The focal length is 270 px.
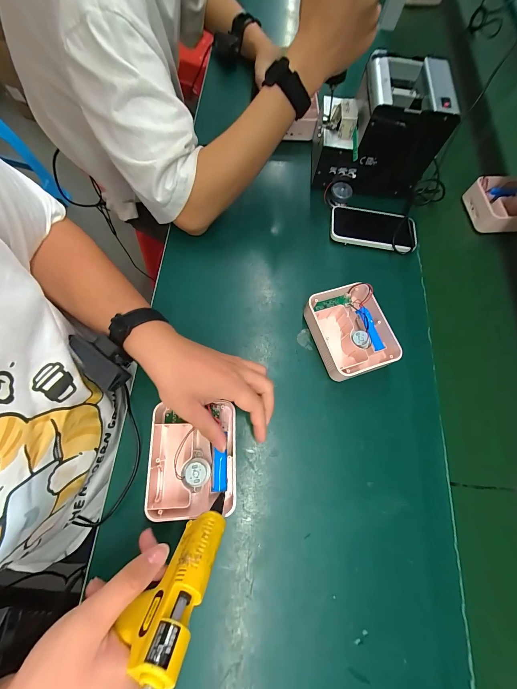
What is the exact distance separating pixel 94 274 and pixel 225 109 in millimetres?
702

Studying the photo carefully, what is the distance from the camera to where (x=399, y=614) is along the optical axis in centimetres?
31.3

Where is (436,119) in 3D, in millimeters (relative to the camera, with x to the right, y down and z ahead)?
(251, -318, 381)

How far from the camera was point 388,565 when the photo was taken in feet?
1.074

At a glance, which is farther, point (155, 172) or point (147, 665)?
point (155, 172)

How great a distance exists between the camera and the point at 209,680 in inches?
11.22

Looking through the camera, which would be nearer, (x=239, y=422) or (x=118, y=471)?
(x=239, y=422)

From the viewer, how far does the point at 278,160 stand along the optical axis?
548 mm

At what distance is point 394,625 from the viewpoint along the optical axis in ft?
1.015

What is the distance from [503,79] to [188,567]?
53.60 inches

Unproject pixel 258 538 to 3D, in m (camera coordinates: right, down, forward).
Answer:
(0.000, 0.236, 0.327)

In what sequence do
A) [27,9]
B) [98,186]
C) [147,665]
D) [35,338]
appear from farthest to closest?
[98,186] > [27,9] > [35,338] > [147,665]

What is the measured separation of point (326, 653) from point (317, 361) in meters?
0.332

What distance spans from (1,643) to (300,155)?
0.753 m

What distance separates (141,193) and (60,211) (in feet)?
0.356

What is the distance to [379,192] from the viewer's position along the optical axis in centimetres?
49.7

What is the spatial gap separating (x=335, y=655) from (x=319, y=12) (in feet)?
2.346

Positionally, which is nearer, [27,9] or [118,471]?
[27,9]

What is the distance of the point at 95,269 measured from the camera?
13.01 inches

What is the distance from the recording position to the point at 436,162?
499mm

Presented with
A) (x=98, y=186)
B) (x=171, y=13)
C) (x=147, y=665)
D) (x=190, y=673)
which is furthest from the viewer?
(x=98, y=186)

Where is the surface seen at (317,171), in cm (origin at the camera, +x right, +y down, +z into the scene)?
(10.3, -30.0, 46.9)

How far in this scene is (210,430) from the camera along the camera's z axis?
314 millimetres
